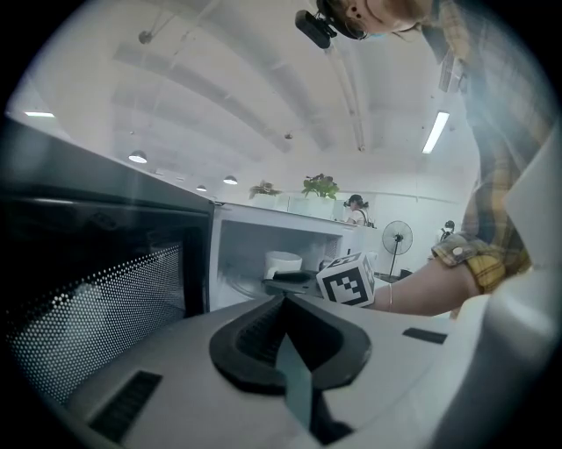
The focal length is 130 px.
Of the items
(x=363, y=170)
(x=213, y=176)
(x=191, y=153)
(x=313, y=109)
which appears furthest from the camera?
(x=213, y=176)

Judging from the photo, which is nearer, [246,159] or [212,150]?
[212,150]

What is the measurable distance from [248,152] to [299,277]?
16.852 ft

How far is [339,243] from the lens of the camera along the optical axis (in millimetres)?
323

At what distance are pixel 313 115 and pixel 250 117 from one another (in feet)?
5.308

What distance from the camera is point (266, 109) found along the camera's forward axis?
254.1 centimetres

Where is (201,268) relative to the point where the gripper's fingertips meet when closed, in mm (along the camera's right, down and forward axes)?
(-134, 13, 71)

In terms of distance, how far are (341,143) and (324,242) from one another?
3991 millimetres

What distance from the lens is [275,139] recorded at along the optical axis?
11.901 ft

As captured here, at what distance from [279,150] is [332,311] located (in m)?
4.804

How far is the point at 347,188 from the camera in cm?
340.8

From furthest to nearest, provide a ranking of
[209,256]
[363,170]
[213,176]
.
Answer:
[213,176] > [363,170] > [209,256]

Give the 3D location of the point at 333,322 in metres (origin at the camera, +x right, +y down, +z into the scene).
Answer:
(0.027, 0.052, 0.059)

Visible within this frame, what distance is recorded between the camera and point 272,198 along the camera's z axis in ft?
1.154

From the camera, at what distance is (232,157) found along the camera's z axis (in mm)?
4586

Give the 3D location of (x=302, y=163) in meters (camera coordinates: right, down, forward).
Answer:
(0.645, -2.066, 4.102)

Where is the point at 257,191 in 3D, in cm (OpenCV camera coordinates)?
(-6.8, -9.3, 34.6)

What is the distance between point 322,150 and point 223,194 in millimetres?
4573

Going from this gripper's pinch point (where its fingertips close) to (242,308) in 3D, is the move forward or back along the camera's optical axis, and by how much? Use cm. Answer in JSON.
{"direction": "back", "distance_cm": 2.9}

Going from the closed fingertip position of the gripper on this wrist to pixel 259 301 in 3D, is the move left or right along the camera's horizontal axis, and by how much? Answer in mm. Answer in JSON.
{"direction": "left", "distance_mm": 27}

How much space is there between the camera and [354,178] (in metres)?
3.295

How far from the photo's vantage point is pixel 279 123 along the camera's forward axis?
2.971 metres

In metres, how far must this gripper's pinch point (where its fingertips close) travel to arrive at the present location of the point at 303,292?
0.111

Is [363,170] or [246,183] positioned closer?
[363,170]

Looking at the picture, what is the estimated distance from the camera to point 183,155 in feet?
13.098

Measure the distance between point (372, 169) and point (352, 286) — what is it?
157.93 inches

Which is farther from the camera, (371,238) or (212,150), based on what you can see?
(212,150)
